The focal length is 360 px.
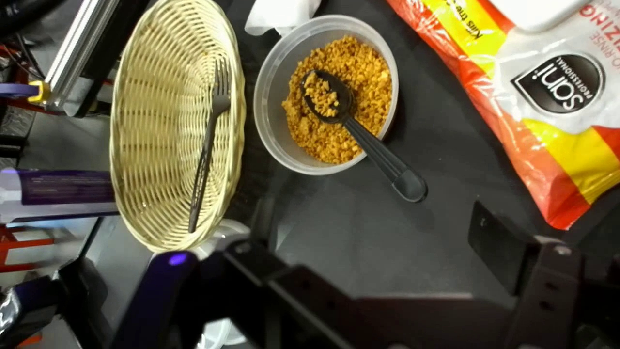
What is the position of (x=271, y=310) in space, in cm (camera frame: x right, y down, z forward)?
(-1.0, 3.6, 9.4)

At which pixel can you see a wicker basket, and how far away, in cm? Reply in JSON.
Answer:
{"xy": [155, 125], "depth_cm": 37.5}

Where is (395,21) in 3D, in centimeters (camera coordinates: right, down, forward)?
(6.8, -12.1, 28.2)

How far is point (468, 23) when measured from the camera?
21.3cm

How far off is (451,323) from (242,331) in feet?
0.203

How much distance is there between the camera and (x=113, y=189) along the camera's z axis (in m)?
0.358

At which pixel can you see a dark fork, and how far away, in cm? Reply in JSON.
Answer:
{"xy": [209, 141], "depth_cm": 33.3}

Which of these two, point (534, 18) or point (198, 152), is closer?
point (534, 18)

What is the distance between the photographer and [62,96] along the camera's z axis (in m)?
0.516

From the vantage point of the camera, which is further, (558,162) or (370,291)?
(370,291)

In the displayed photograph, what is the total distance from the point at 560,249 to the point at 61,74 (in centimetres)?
59.4

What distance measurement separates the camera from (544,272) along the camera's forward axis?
9.6 centimetres

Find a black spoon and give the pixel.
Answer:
[375,145]

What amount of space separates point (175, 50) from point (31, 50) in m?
0.420

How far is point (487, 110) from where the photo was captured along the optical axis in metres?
0.219

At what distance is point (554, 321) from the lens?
7.8 centimetres

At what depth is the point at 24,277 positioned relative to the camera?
1956 millimetres

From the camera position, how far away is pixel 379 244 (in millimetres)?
282

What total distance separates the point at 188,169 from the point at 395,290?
0.797 feet

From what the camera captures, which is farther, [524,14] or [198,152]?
[198,152]

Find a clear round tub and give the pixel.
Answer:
(271, 106)
